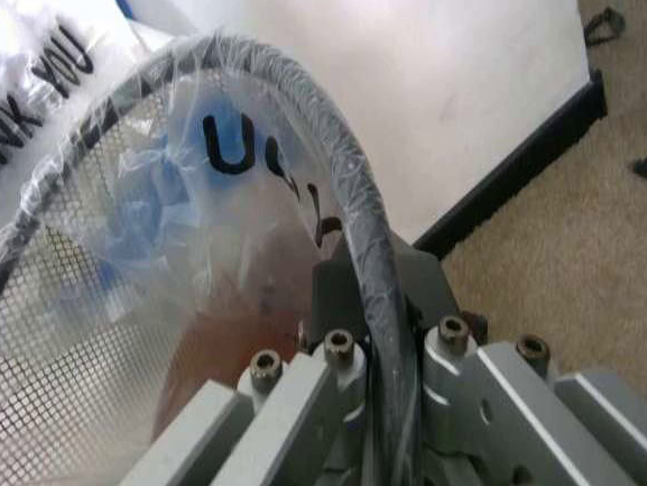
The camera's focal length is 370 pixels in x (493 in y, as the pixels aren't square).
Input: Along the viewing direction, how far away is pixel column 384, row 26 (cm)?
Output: 39.3
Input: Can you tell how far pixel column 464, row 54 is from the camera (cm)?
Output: 42.7
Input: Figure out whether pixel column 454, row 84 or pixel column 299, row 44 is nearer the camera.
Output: pixel column 299, row 44
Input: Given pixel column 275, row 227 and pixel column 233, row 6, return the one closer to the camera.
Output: pixel column 275, row 227
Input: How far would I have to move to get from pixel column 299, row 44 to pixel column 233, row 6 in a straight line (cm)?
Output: 7.0
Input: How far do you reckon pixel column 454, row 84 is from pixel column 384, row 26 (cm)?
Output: 10.9
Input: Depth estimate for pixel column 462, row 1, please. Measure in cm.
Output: 40.0
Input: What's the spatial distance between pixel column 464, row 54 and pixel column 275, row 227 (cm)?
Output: 35.0
